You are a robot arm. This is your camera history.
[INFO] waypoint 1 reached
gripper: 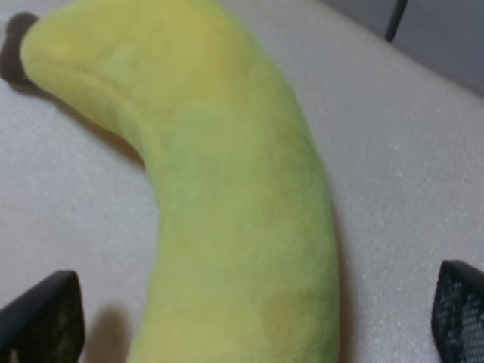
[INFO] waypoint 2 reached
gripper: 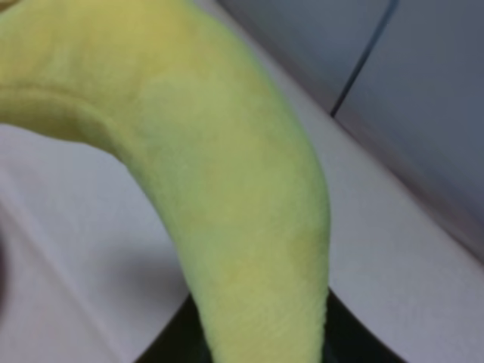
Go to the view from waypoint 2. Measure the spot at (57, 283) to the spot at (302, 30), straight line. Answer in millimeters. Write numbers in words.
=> Two hundred twenty-five millimetres
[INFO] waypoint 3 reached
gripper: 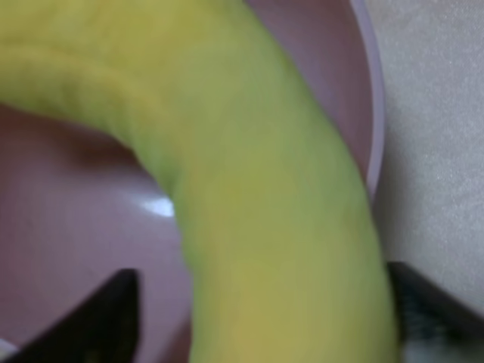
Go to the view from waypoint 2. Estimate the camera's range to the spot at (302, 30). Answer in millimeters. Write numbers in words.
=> Three hundred fifteen millimetres
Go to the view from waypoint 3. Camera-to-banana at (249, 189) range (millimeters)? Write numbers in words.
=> One hundred millimetres
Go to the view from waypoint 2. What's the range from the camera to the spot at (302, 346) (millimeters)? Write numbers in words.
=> Eighty-three millimetres
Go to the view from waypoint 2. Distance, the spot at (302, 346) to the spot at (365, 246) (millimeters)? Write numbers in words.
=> Two hundred thirteen millimetres
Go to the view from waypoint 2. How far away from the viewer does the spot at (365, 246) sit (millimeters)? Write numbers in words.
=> Two hundred eighty-five millimetres
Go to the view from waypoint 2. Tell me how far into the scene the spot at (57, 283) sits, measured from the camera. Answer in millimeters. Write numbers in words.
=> Two hundred seventy-two millimetres
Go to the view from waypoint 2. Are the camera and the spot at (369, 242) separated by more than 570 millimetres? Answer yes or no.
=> No
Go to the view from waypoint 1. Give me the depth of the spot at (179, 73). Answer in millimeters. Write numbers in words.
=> One hundred twelve millimetres
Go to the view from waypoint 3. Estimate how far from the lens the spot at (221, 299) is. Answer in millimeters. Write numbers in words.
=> Ninety-nine millimetres
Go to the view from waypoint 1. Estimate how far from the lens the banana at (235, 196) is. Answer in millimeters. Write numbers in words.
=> One hundred millimetres
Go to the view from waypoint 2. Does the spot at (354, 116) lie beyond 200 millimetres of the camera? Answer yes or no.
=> Yes
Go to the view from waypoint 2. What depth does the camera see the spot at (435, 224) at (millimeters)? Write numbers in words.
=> Two hundred ninety-two millimetres
